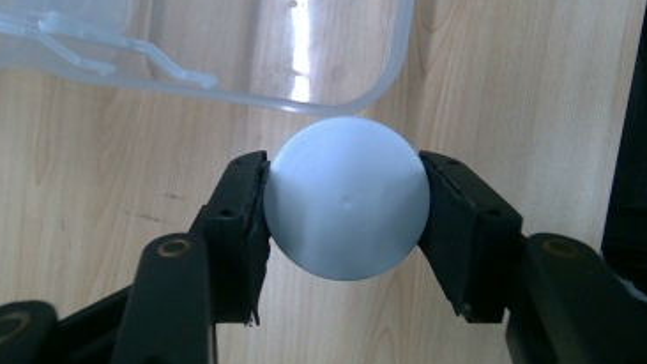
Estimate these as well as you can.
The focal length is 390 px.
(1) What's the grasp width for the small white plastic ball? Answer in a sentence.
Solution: The small white plastic ball is approximately 4.0 centimeters in width.
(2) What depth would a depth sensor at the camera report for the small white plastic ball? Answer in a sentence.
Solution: The distance from the camera to the small white plastic ball is 9.0 centimeters.
